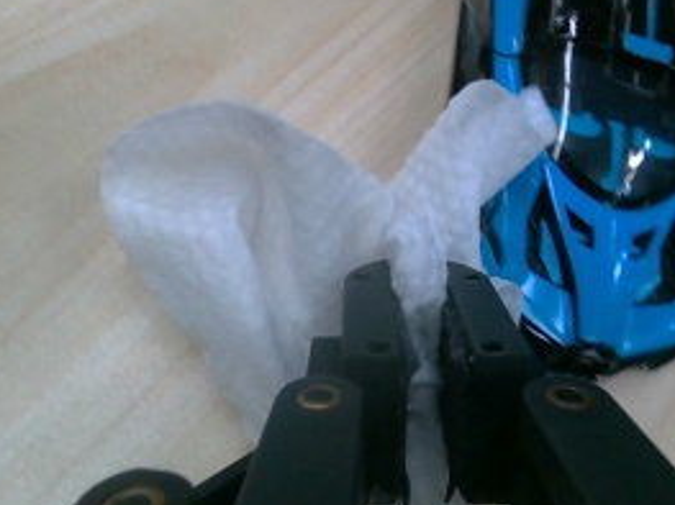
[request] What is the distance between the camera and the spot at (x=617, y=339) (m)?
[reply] The camera is 0.108 meters from the spot at (x=617, y=339).
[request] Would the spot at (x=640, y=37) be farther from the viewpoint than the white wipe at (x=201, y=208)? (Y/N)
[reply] Y
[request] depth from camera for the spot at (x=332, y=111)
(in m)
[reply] 0.137 meters, roughly.
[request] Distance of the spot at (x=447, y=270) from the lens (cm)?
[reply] 8.9 centimeters.
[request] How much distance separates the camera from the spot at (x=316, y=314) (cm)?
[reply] Maybe 9.2 centimeters.
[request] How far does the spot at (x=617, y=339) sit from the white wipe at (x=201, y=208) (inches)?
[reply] roughly 3.3 inches
